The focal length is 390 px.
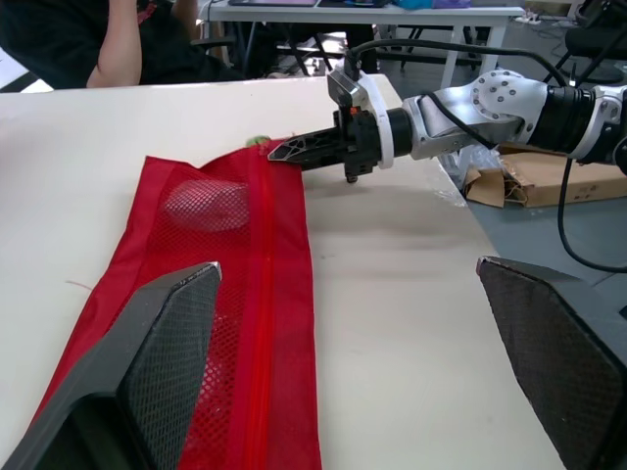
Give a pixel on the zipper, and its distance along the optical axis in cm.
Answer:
[265, 295], 28.5 cm

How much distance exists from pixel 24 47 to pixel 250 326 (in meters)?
0.906

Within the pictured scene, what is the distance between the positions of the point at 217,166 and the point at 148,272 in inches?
5.32

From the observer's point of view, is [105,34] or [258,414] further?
[105,34]

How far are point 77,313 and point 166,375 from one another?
0.265m

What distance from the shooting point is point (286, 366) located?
24.7 centimetres

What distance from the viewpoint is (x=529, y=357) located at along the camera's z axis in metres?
0.081

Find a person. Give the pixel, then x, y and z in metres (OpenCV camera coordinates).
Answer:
(118,40), at (-0.439, -0.438, 0.836)

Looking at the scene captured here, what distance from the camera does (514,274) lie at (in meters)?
0.086

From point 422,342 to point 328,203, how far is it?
0.550ft

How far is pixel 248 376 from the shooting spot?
235 millimetres

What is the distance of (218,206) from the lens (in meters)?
0.344

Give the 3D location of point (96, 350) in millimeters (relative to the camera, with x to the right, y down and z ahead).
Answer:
(-36, 18, 62)

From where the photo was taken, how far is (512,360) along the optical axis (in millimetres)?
88

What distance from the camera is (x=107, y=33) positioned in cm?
84.2

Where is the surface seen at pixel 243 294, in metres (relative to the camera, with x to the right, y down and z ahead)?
(-0.055, 0.040, 0.285)

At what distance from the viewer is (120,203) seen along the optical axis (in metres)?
0.383

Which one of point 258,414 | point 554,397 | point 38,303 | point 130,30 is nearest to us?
point 554,397

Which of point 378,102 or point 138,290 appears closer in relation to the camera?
point 138,290
